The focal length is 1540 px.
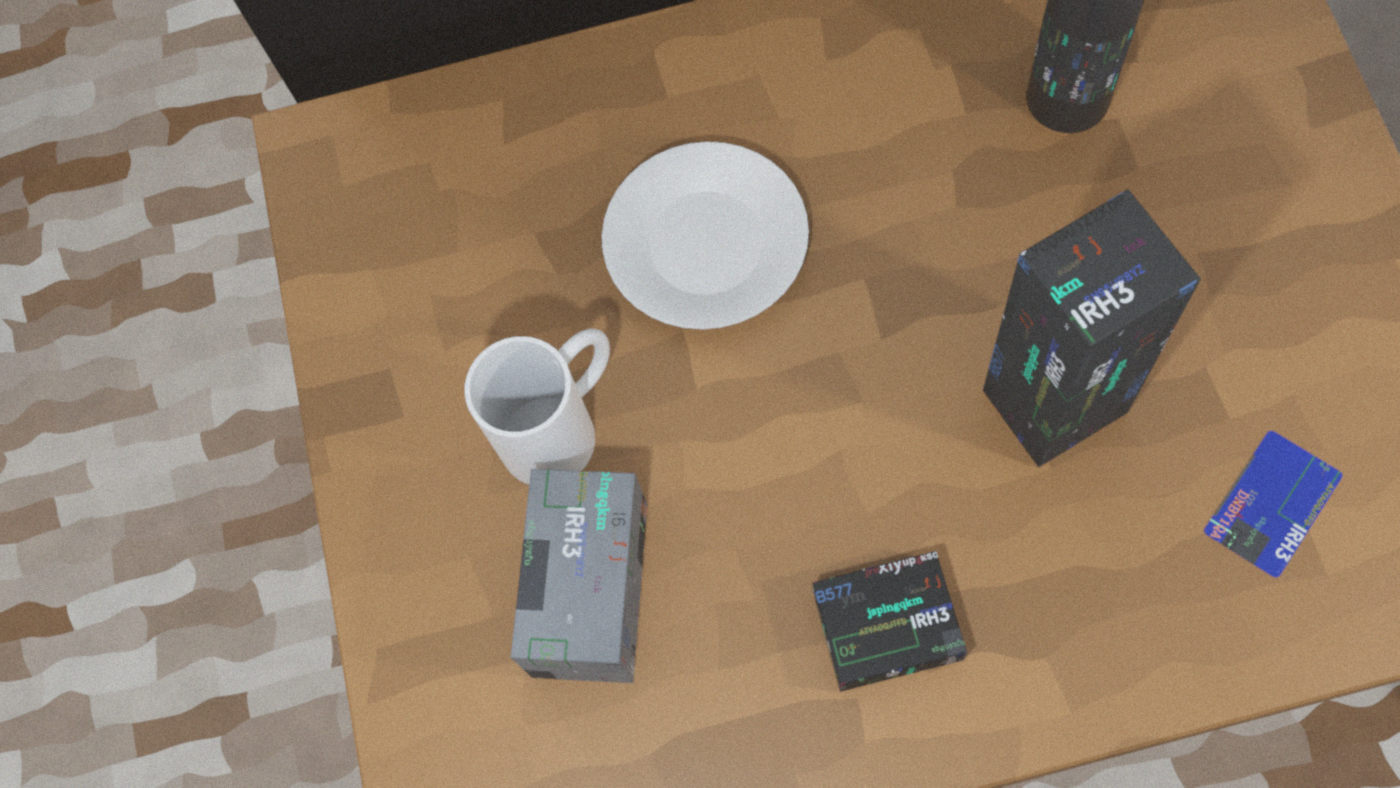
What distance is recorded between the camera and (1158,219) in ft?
3.521

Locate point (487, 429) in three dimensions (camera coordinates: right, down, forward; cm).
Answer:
(-13.1, 2.2, 94.4)

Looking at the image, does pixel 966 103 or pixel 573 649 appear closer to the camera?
pixel 573 649

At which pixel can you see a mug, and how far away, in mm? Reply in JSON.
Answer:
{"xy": [530, 397], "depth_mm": 1053}

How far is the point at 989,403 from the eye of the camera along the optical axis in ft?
3.400

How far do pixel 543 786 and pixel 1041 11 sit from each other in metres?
0.659

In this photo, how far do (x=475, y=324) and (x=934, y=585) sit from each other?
0.370 meters

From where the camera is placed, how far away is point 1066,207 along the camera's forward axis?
1.082 meters

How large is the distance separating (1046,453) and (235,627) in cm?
110.6

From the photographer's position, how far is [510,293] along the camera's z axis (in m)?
1.093

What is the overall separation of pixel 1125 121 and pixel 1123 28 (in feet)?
0.420

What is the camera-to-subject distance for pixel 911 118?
1.116 m

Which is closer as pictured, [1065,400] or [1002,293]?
[1065,400]

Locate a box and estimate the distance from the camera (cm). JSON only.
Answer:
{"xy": [888, 621], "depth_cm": 96.4}

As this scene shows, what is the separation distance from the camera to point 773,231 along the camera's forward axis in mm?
1084

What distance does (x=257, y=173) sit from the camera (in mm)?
1969

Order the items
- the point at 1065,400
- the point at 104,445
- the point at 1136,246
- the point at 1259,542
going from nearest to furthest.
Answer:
the point at 1136,246 → the point at 1065,400 → the point at 1259,542 → the point at 104,445

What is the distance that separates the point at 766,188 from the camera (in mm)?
1091

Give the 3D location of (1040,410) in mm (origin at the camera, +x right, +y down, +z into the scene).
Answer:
(210, 10, 949)
